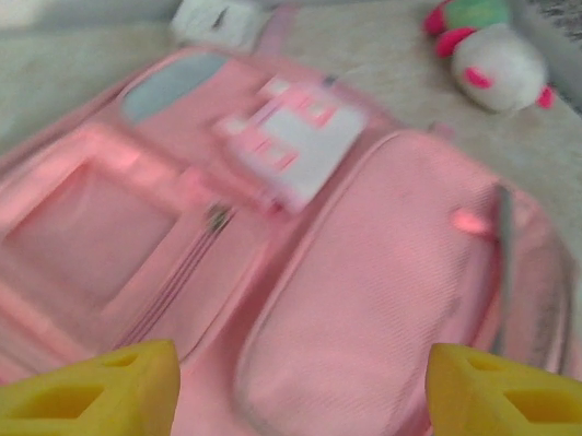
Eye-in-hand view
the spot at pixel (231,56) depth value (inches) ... 13.9
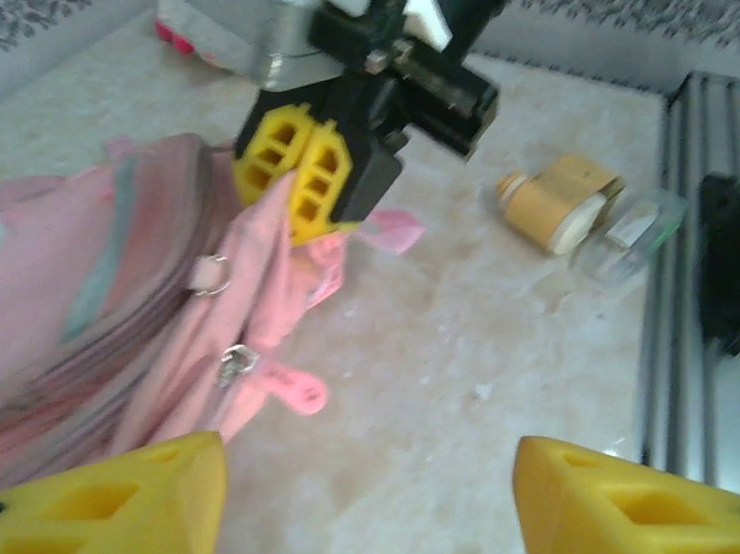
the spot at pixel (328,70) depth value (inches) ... 5.4
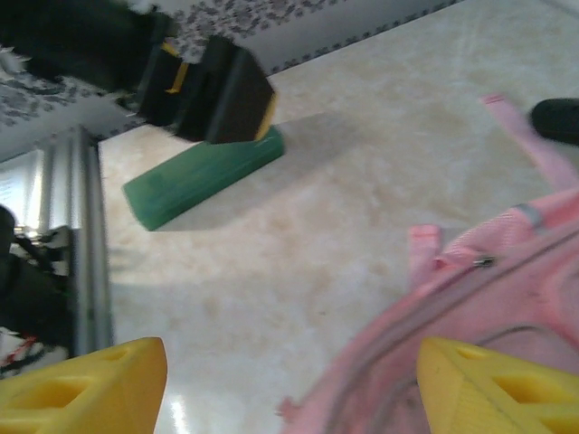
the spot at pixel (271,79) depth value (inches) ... 21.5
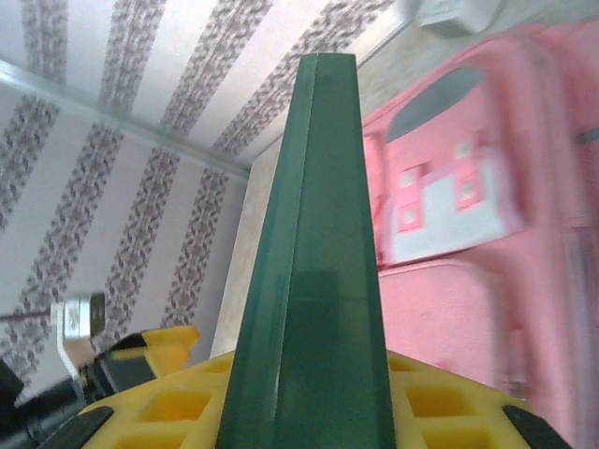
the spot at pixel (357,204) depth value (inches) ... 3.5
